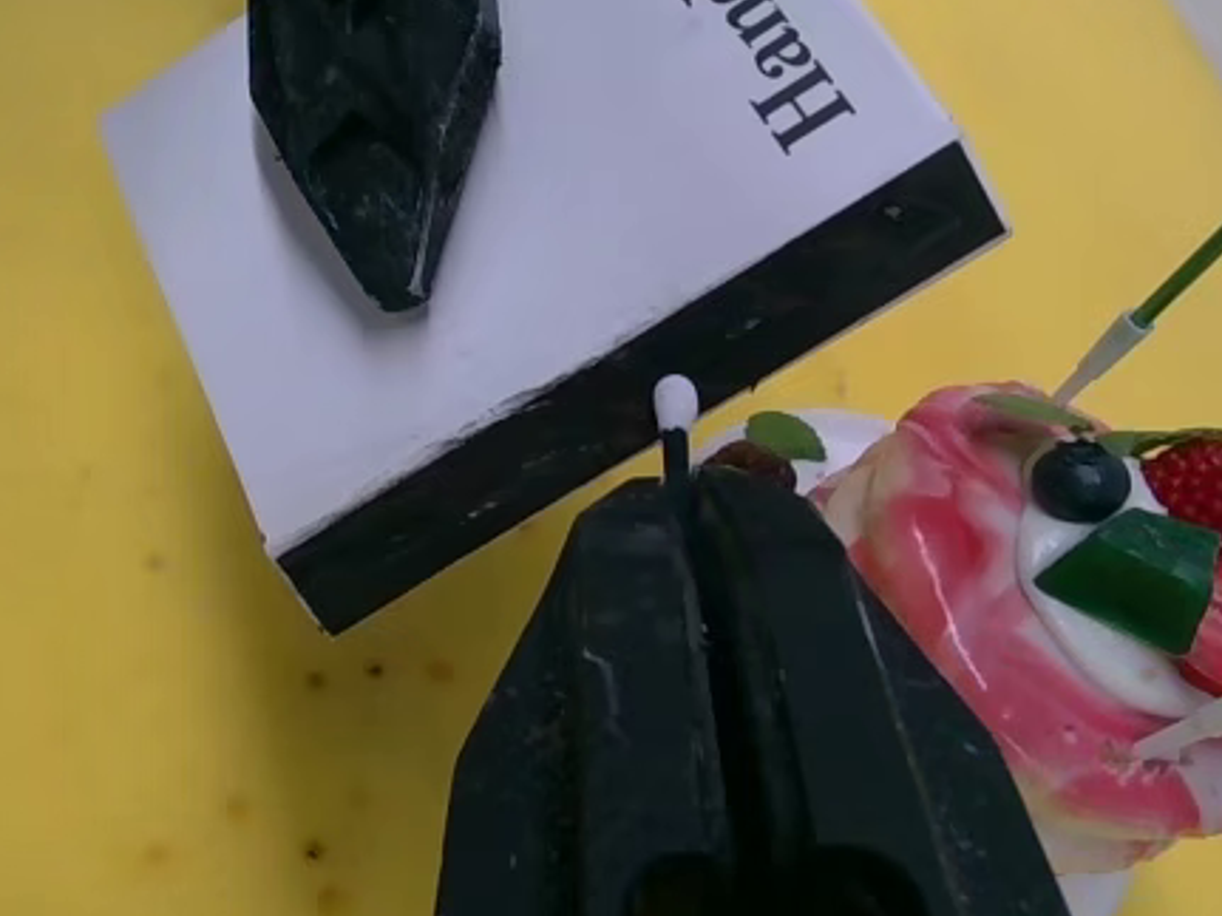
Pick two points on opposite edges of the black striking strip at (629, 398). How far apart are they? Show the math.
Real size: about 8.4 cm
Opposite edges: (301, 595), (980, 188)
Apparent size = sqrt((980 - 301)^2 + (595 - 188)^2) = 792 px
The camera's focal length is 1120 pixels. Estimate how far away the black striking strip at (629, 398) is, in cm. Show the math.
Depth = focal length * real size / apparent size = 1120 * 8.4 / 792 = 11.9 cm
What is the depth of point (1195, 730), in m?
0.16
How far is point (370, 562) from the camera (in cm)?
12.2
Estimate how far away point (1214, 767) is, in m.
0.17
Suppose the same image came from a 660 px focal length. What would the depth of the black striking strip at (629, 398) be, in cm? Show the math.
Depth = focal length * real size / apparent size = 660 * 8.4 / 792 = 7.0 cm
